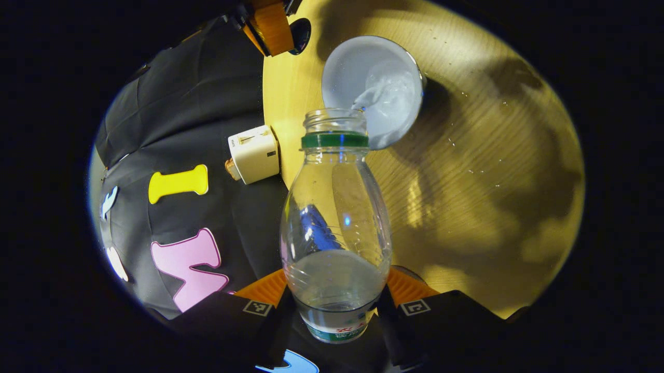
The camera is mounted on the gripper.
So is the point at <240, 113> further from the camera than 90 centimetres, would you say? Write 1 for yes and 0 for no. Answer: 0
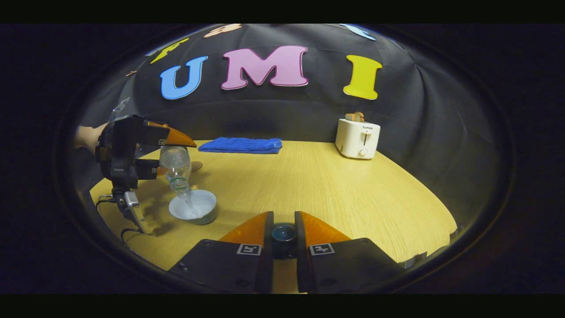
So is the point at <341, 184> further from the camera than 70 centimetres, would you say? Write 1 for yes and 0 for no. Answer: 0
